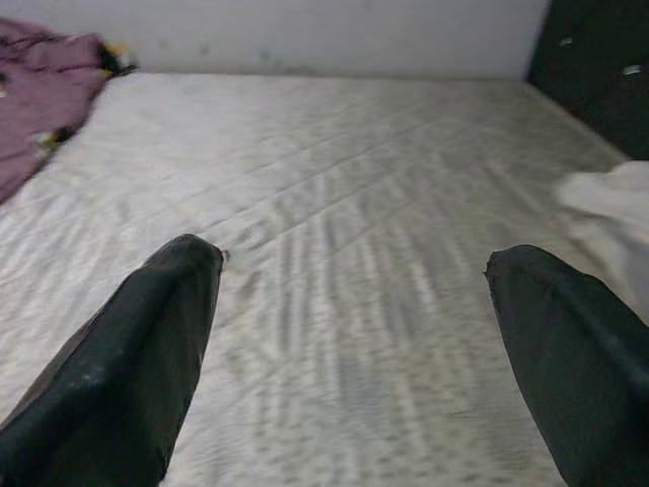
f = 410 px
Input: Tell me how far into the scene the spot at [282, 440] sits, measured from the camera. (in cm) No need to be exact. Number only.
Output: 42
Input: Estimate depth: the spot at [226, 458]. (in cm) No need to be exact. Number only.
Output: 40
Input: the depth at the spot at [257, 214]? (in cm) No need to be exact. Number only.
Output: 72
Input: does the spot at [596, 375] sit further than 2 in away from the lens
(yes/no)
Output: yes
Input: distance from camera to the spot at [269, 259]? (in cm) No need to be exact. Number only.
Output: 63
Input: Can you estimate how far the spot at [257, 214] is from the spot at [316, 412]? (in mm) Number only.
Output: 374
